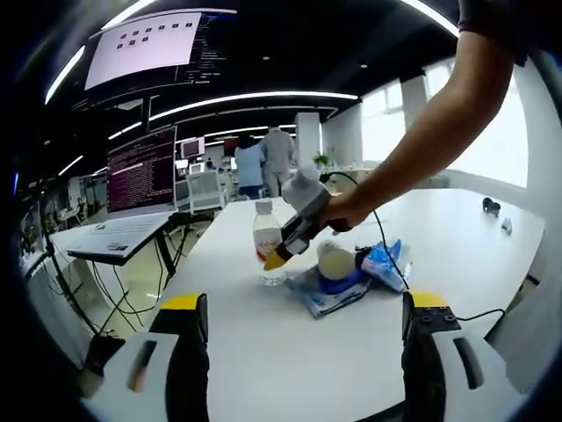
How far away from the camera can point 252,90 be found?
142.07 inches

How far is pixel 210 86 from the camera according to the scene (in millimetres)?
3016

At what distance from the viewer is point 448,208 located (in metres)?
0.798

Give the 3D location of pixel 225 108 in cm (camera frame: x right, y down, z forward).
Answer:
(-215.4, -314.7, 443.5)

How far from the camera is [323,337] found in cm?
24.1

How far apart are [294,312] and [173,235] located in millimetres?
3046

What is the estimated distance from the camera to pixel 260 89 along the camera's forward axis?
3597mm

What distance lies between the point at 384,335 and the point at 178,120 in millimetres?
6379

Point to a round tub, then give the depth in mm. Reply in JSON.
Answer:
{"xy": [335, 264], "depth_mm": 347}

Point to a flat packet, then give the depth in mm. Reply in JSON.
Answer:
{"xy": [320, 294], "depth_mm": 328}

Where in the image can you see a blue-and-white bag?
[382,262]

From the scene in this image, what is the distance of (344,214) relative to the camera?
31.5 cm

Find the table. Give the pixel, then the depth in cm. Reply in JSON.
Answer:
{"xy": [290, 352], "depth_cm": 21.6}

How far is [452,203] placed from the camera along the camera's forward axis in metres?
0.907

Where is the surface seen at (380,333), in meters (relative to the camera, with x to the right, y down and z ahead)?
(0.126, 0.181, 0.229)

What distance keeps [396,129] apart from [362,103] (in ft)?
5.245

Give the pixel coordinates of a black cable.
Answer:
[386, 242]

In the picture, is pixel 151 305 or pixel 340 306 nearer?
pixel 340 306

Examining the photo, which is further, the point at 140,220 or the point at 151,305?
the point at 151,305

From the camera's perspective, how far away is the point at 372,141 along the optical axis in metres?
3.937

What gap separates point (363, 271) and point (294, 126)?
638.4 cm

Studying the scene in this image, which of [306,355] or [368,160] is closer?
[306,355]
